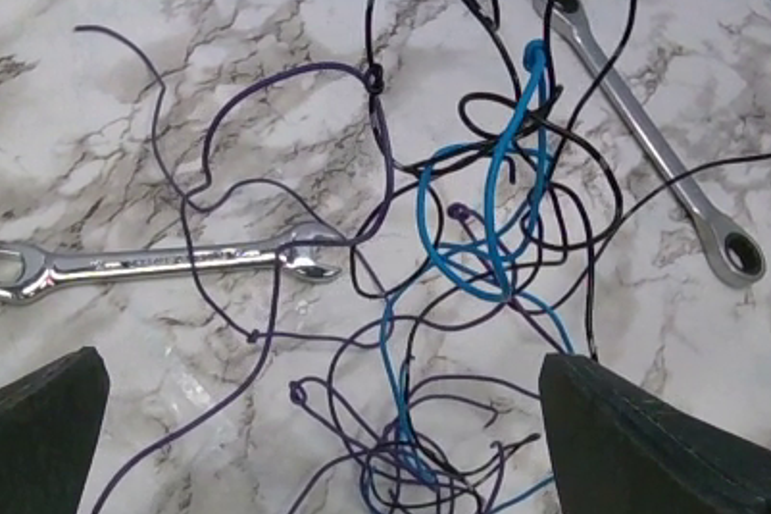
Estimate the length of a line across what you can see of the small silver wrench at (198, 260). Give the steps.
Actual span ≈ 12.3 cm
Edges: (19, 273), (314, 253)
Span in the image = sqrt((314 - 19)^2 + (273 - 253)^2) = 296 px
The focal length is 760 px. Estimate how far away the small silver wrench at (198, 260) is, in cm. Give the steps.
Distance from the camera = focal length * actual span / span in the image = 760 * 12.3 / 296 = 31.6 cm
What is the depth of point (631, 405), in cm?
11.3
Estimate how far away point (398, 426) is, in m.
0.325
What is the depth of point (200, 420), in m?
0.294
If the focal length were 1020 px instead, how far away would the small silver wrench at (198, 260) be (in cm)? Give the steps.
Distance from the camera = focal length * actual span / span in the image = 1020 * 12.3 / 296 = 42.4 cm
